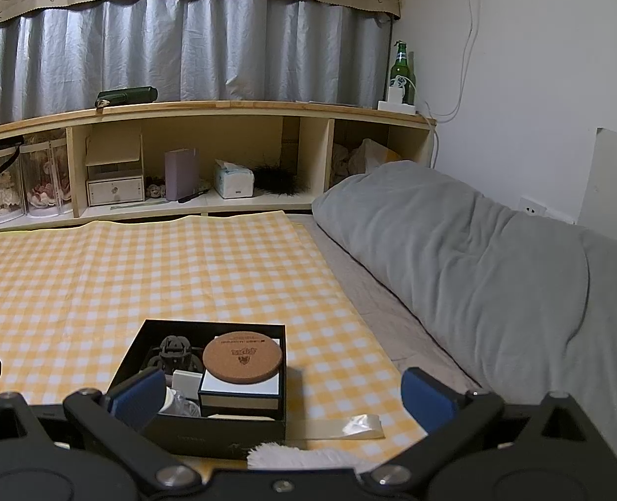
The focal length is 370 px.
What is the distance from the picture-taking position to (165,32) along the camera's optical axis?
970mm

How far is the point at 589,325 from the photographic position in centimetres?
38.2

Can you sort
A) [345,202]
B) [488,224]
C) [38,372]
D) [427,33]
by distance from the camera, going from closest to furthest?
[38,372]
[488,224]
[345,202]
[427,33]

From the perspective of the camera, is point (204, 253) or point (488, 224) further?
point (204, 253)

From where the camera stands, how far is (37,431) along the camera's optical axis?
5.5 cm

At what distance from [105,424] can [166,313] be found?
56.2 cm

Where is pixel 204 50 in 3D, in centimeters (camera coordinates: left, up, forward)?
(32.5, 66.1, 103.6)

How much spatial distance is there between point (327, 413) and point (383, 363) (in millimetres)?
136

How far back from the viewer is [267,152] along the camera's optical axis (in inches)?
47.01

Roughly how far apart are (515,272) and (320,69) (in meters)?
0.966

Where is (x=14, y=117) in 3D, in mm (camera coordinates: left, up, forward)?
(956, 468, 863)

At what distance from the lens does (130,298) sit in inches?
24.05

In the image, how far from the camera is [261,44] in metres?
1.094

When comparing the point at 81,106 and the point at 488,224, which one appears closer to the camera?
the point at 488,224

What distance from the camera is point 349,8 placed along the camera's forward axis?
1110mm

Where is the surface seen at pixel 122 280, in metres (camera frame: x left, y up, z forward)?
(0.365, -0.054, 0.655)

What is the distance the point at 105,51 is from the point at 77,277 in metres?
0.781

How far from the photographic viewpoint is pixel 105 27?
886 millimetres

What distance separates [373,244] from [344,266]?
0.085 meters

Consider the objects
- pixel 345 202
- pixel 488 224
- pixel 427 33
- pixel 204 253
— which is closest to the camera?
pixel 488 224

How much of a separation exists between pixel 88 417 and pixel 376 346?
1.726 feet

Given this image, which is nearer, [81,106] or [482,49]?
[482,49]

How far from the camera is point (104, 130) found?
0.897 meters
